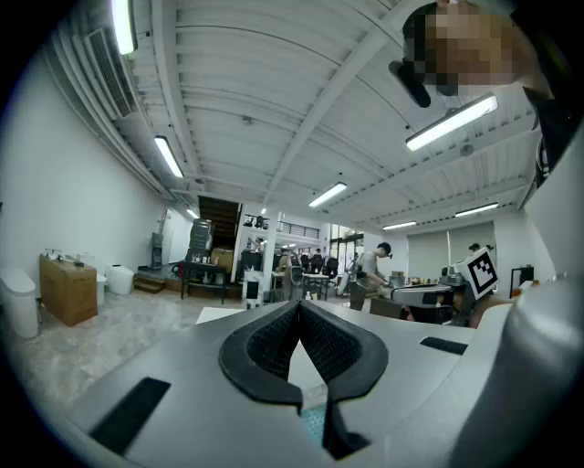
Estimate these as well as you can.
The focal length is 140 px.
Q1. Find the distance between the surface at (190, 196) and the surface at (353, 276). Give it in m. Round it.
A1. 5.1 meters

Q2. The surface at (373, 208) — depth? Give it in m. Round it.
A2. 3.8 meters

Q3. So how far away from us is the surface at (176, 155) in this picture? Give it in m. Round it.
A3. 2.0 meters

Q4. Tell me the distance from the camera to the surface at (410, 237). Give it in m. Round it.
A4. 4.9 meters

